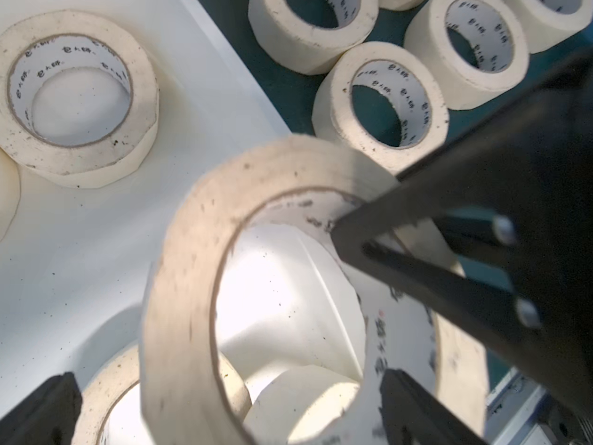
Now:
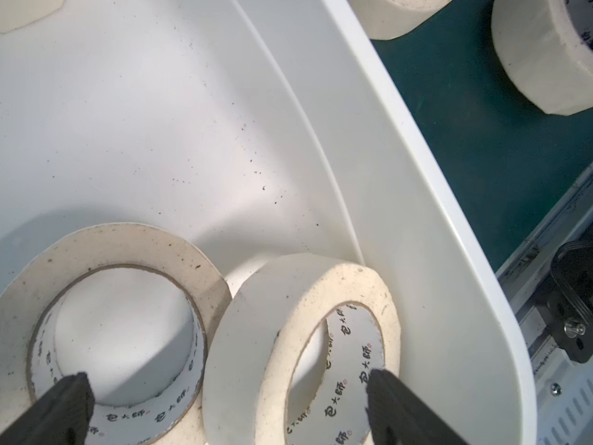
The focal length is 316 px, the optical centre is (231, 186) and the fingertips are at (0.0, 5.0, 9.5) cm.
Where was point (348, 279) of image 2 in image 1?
[344, 395]
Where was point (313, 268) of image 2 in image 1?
[316, 385]
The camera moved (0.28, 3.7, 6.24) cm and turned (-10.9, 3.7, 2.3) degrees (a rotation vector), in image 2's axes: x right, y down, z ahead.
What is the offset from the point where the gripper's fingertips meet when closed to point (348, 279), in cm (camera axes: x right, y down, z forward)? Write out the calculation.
Same point in image 1: (344, 395)
Lens distortion: small, but non-square pixels can throw off triangulation
Depth: about 15.3 cm
Right of the camera: about 5.7 cm
Down from the camera: about 4.2 cm
From the fingertips = (right, down, depth) - fingertips = (5.7, 4.2, 15.3) - (0.0, 5.0, 9.5) = (5.7, -0.8, 5.8) cm
Between the fingers? no
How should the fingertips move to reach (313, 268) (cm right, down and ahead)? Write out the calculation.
Same point in image 1: (316, 385)
Lens distortion: small, but non-square pixels can throw off triangulation
Depth: about 14.9 cm
Right of the camera: about 3.9 cm
Down from the camera: about 3.6 cm
From the fingertips = (right, down, depth) - fingertips = (3.9, 3.6, 14.9) - (0.0, 5.0, 9.5) = (3.9, -1.4, 5.4) cm
Between the fingers? no
